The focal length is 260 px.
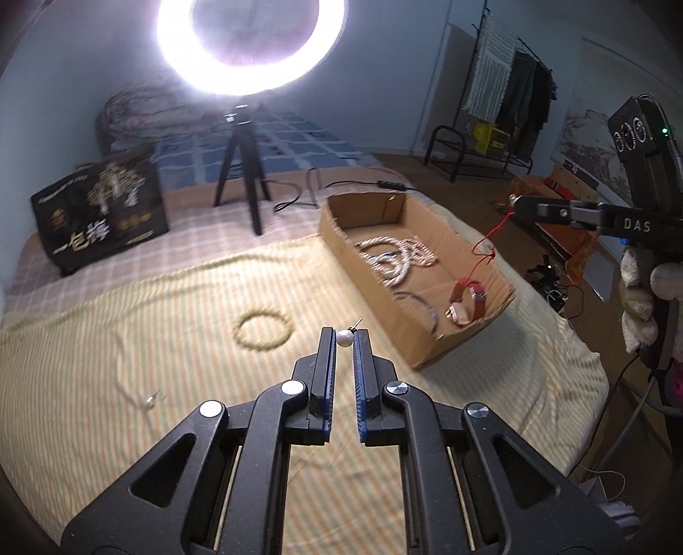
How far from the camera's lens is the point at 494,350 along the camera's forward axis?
0.957ft

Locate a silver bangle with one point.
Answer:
(415, 305)

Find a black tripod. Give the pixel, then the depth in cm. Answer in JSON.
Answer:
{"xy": [252, 188], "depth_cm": 38.1}

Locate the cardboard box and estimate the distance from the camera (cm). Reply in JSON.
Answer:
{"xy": [367, 273], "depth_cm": 28.3}

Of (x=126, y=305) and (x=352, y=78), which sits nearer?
(x=126, y=305)

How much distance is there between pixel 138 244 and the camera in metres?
0.330

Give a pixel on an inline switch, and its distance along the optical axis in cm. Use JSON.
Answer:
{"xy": [389, 184], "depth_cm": 60.2}

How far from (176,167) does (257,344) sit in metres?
0.617

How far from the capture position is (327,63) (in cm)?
131.2

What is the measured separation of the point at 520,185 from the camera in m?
1.356

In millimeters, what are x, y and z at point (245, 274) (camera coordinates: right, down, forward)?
(-124, 6, 322)

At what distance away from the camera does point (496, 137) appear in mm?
1772

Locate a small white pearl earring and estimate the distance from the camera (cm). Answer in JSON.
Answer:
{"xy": [345, 339], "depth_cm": 12.1}

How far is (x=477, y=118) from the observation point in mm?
1776

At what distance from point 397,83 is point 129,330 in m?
2.128

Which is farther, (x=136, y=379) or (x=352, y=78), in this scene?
(x=352, y=78)

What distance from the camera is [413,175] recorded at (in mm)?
1723

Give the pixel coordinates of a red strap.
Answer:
(470,295)

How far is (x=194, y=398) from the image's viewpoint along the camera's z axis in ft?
0.645

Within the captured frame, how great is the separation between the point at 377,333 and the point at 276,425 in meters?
0.239

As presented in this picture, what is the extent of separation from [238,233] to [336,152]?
567mm

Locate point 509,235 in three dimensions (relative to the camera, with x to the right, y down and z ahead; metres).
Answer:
(0.982, -0.198, 1.309)

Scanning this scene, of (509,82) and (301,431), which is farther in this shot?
(509,82)
